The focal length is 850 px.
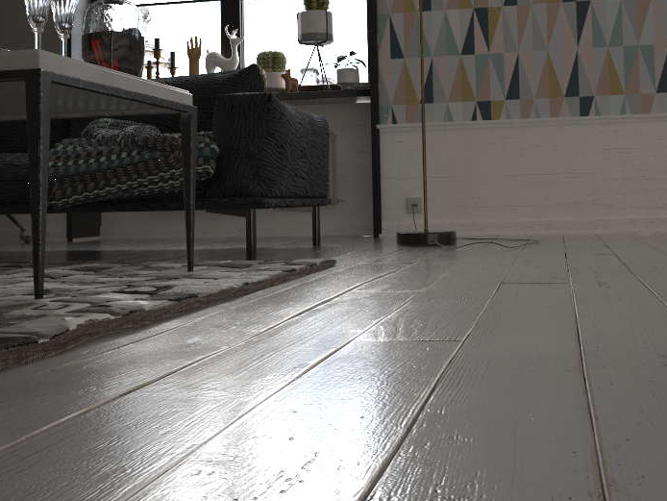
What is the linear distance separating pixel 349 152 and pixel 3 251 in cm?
187

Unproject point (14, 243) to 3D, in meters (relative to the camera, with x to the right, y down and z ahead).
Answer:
(-1.76, -0.05, 4.85)

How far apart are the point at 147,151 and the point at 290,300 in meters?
1.45

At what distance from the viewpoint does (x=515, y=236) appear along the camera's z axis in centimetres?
424

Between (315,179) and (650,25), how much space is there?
198cm

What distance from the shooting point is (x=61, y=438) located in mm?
763

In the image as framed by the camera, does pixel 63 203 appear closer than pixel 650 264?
No

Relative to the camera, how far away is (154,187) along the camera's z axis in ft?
9.62

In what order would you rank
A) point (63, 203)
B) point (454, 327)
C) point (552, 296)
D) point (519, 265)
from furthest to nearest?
1. point (63, 203)
2. point (519, 265)
3. point (552, 296)
4. point (454, 327)

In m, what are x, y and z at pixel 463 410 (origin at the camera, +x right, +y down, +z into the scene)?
(0.12, 0.15, 0.82)

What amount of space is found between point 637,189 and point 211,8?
35576 mm

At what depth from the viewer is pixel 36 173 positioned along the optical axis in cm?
168

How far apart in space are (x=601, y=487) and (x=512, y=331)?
689 millimetres

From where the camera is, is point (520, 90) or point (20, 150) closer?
point (20, 150)

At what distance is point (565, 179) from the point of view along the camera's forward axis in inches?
168

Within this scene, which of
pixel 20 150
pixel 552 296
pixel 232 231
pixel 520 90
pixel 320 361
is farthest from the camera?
pixel 232 231

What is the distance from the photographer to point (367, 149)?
480cm

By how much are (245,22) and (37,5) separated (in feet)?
120

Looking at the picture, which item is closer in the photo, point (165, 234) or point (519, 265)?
point (519, 265)

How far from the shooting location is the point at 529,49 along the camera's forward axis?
4.26m

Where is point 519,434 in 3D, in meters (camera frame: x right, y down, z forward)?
(0.16, 0.15, 0.73)

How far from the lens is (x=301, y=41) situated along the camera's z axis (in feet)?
14.9

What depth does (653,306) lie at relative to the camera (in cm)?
148
